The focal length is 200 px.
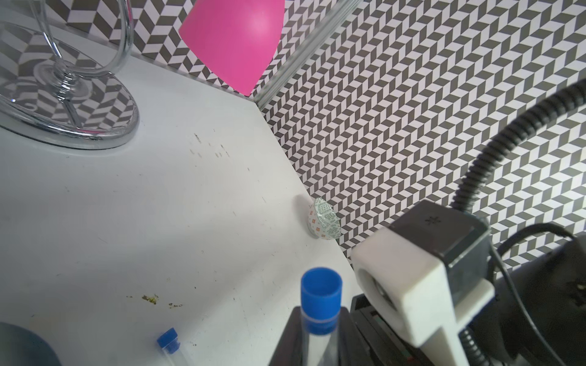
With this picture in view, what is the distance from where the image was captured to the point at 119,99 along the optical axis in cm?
28.4

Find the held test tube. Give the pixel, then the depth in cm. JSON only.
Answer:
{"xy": [320, 339], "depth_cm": 7.0}

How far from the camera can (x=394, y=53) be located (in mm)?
564

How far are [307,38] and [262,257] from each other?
611 millimetres

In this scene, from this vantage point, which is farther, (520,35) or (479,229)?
(520,35)

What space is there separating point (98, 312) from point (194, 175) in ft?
0.676

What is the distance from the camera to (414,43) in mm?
541

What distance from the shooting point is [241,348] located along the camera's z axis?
0.889 feet

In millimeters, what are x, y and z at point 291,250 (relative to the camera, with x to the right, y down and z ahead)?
(-38, 116, 455)

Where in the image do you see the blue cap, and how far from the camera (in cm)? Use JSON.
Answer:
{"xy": [321, 293], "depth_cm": 6.8}

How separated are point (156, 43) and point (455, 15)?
2.199 ft

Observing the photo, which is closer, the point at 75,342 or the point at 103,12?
the point at 75,342

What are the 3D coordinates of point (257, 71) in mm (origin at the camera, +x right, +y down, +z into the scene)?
(-59, -132, 232)

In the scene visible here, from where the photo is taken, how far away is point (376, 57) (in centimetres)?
58.3

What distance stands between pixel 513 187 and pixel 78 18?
912mm

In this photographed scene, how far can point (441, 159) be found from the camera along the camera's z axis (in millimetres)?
568

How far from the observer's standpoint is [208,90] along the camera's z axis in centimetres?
51.4

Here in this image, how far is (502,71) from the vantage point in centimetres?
48.5

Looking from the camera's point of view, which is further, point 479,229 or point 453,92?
point 453,92
